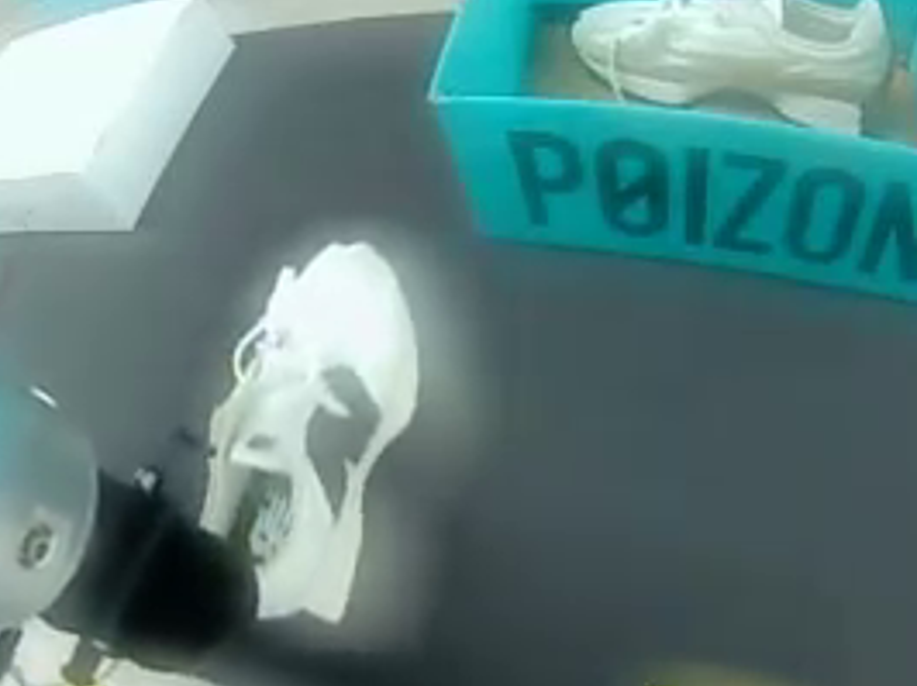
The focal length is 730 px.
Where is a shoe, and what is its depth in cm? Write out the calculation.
Pixel: (322, 398)
Edges: (225, 401), (378, 454)
Size in the image = √((378 − 225)² + (454 − 401)²) = 162 px
Real size ≈ 11.0 cm
Depth = focal length × real size ÷ size in the image = 730 × 11.0 ÷ 162 = 49.6 cm
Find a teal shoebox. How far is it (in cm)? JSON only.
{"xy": [704, 187], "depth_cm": 43.3}
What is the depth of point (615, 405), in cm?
49.6
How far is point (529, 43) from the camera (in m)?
0.614
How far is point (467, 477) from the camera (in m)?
0.513
